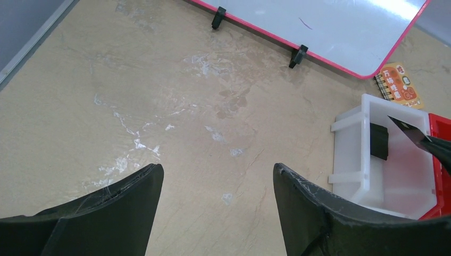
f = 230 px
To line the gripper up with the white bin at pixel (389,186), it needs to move 0.281 metres to the right.
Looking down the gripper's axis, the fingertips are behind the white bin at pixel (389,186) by 0.108 metres.
